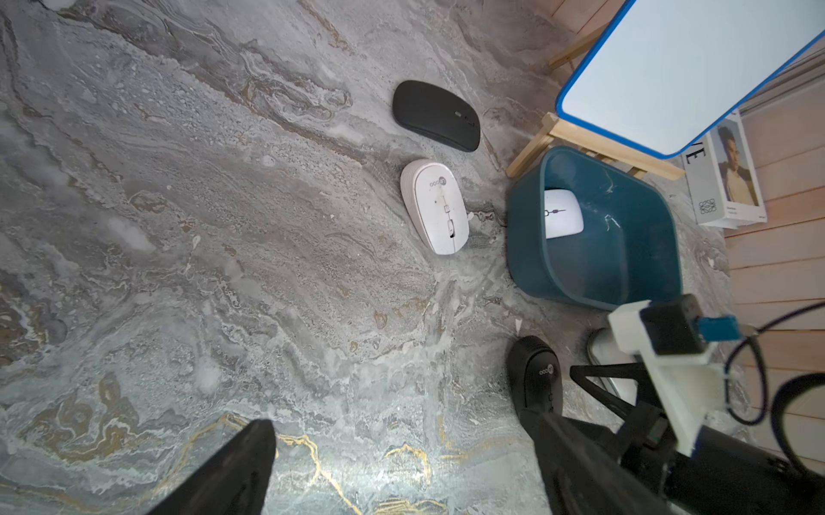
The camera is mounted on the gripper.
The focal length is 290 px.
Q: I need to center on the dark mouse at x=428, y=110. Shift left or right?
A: right
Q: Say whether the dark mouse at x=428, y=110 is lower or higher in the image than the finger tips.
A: higher
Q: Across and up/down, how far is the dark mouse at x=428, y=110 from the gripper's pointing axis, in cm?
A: 2.5 right / 8.4 up
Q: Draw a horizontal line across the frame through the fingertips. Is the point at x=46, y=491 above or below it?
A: below
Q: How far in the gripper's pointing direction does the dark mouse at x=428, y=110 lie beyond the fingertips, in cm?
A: 28.7
